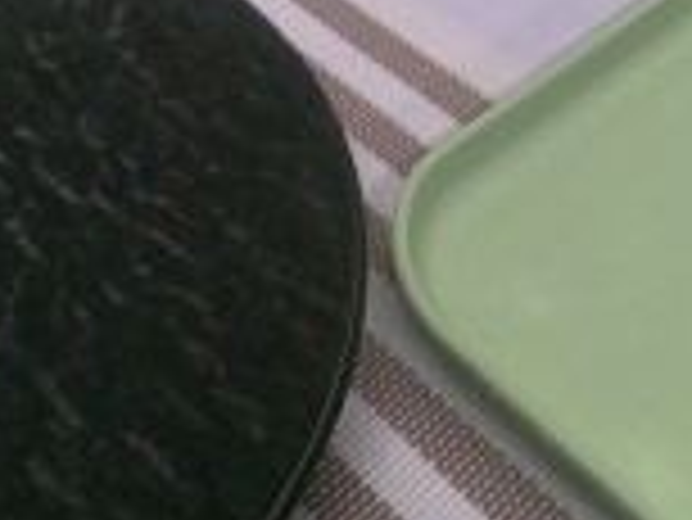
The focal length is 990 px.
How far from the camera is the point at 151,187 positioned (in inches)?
7.74

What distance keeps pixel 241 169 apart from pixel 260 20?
0.129 feet

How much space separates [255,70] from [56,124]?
1.73 inches

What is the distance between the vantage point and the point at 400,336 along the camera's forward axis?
7.72 inches

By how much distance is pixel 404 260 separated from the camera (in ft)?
0.62

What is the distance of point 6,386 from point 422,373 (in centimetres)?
7.7

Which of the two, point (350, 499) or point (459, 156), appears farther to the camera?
point (459, 156)

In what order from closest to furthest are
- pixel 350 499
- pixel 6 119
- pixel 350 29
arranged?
pixel 350 499 < pixel 6 119 < pixel 350 29

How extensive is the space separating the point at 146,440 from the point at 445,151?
0.288 feet

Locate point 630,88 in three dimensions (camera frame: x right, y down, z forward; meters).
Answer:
(0.069, -0.042, 0.238)

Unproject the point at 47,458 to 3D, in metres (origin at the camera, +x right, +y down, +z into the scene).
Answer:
(-0.049, 0.033, 0.163)

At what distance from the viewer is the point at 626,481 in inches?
7.02

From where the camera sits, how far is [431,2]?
25.9 centimetres

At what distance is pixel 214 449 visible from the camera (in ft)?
0.52

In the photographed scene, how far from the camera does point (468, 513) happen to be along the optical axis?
0.577 feet

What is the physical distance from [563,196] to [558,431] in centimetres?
6.0

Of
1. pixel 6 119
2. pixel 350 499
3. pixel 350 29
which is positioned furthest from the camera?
pixel 350 29

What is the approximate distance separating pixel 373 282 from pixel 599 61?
0.08 metres

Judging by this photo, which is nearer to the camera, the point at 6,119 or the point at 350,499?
the point at 350,499

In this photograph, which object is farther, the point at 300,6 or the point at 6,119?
the point at 300,6

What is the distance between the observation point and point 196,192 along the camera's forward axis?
19.4cm

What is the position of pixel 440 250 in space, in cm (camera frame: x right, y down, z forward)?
(1.9, -0.2, 20.4)

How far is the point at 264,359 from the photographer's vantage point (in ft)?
0.56
